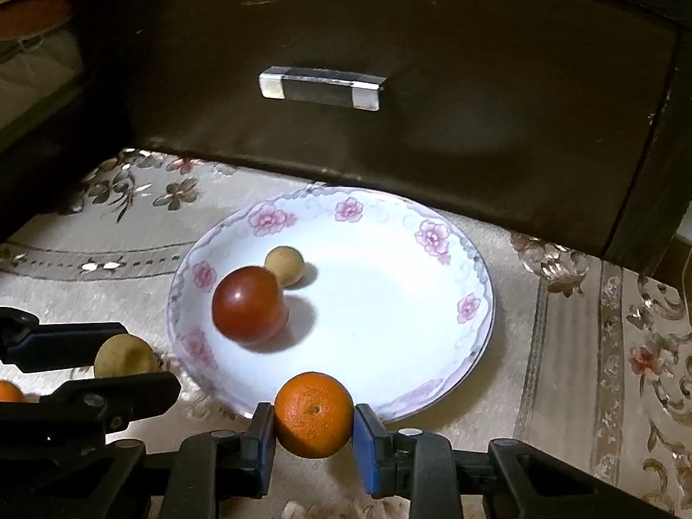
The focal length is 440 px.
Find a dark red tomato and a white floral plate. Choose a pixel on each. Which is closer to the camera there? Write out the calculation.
Dark red tomato: at (249, 308), depth ≈ 22.0 cm
White floral plate: at (393, 300), depth ≈ 25.6 cm
Comparison: 22.0 < 25.6
Closer: dark red tomato
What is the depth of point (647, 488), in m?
0.164
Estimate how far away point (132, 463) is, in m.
0.078
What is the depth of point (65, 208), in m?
0.361
